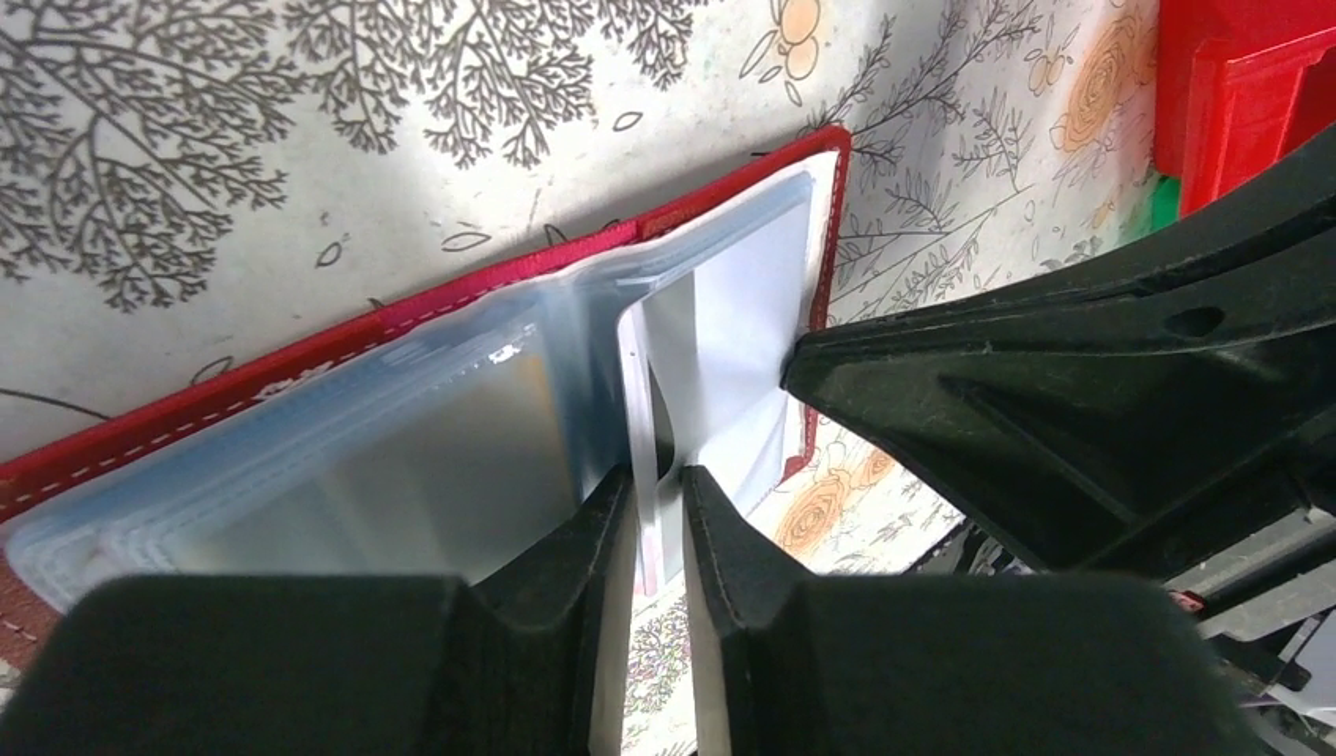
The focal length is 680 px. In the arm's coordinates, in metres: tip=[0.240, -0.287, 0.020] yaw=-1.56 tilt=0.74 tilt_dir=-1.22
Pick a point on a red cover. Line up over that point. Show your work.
Red cover: pixel (85, 455)
Going straight down, the gripper lands at: (661, 470)
Offset right in the image: about -0.084 m
Offset up in the image: about 0.049 m
Image right, in the arm's axes = (cos(yaw), sin(yaw)) = (cos(-1.56), sin(-1.56)) = (0.011, -1.000)
Image up, in the arm's axes = (-sin(yaw), cos(yaw)) = (1.000, 0.011)
Move = offset right * image right + offset up * image up = -0.084 * (0.011, -1.000) + 0.049 * (1.000, 0.011) = (0.048, 0.085) m
New position = tip + move = (0.240, -0.287) + (0.048, 0.085) = (0.288, -0.202) m
Distance to move = sqrt(0.048^2 + 0.085^2) = 0.098 m
Already lined up (within 0.02 m)? 0.098 >= 0.02, so no
